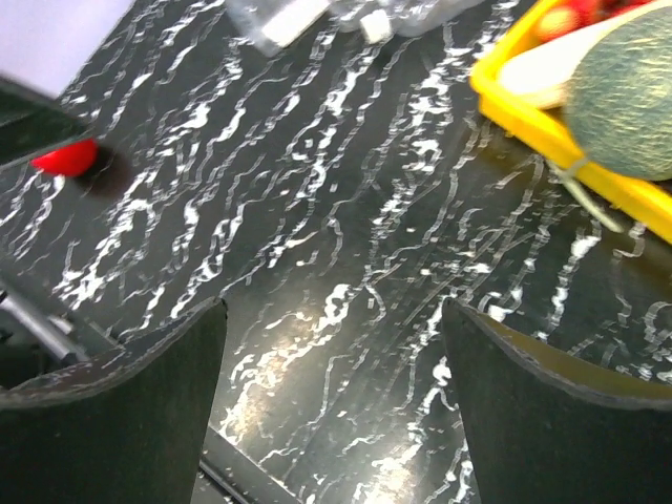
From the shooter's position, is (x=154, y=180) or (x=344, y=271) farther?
(x=154, y=180)

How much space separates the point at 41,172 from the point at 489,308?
24.45 inches

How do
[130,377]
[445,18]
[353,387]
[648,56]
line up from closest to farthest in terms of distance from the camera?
[130,377] → [648,56] → [353,387] → [445,18]

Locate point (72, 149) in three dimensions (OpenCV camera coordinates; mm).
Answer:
(-339, -136, 516)

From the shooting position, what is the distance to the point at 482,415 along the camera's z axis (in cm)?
11.0

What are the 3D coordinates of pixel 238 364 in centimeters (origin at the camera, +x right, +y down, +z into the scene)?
(-10.9, 11.7, 44.3)

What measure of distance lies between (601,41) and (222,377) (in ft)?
1.48

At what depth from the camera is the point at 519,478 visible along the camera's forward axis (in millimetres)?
88

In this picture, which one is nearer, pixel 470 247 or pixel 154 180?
pixel 470 247

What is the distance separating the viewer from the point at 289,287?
454 millimetres

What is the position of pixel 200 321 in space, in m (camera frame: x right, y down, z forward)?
(-0.041, 0.019, 0.120)

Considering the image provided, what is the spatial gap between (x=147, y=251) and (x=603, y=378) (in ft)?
1.70

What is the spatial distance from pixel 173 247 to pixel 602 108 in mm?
451

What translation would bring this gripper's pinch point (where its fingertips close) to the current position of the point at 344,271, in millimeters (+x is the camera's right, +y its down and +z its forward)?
(7, -3, 297)

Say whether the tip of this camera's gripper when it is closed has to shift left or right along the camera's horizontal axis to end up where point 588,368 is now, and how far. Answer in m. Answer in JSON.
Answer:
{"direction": "right", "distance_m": 0.054}

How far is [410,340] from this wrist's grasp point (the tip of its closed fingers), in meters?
0.28

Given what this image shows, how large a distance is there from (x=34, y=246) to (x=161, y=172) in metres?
0.20

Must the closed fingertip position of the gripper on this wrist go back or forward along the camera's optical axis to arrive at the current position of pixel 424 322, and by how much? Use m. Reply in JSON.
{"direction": "forward", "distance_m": 0.265}

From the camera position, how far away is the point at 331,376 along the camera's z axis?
1.377ft

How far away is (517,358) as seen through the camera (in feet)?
0.29

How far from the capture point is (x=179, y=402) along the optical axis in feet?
0.34

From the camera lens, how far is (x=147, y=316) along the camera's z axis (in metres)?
0.48

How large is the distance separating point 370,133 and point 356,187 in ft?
0.23

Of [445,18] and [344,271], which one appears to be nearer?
[344,271]

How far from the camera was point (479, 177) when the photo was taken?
443 mm

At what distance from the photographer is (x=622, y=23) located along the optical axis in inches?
11.36

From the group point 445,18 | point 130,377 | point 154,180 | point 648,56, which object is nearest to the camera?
point 130,377
